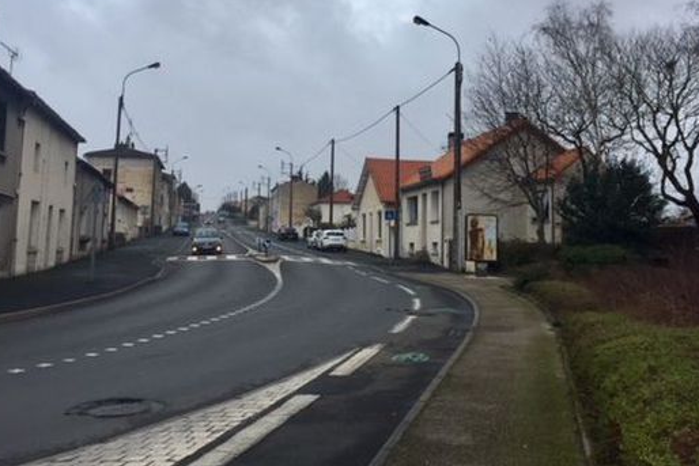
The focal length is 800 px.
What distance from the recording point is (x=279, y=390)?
30.9 ft

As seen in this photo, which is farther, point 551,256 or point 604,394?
point 551,256

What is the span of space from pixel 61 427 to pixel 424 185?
3974cm

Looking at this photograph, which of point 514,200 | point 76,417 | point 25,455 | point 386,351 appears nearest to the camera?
point 25,455

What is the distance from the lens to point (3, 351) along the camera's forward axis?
1236cm

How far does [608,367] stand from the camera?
26.8 feet

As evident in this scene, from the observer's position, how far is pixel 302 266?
121 ft

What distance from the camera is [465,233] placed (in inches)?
1336

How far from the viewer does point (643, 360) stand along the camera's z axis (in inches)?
291

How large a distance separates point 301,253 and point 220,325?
3759 cm

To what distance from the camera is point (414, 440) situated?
6.63m

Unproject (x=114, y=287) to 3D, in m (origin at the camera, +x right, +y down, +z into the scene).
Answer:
(-7.15, 1.66, 24.29)

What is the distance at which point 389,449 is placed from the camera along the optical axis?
634 centimetres

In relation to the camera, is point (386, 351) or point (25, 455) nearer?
point (25, 455)

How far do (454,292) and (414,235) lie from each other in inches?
916

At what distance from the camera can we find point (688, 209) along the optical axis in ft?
101

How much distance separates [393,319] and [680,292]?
6448 mm

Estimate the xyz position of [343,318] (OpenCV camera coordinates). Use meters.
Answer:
(-0.14, 1.91, 17.77)

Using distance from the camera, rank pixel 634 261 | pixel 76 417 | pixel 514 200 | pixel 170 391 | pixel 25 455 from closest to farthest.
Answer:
pixel 25 455 → pixel 76 417 → pixel 170 391 → pixel 634 261 → pixel 514 200

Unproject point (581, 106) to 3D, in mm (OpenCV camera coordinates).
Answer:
(9418, -5136, 32406)

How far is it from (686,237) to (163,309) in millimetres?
16684

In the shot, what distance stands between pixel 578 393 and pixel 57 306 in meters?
13.8

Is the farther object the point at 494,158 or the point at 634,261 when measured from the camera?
the point at 494,158
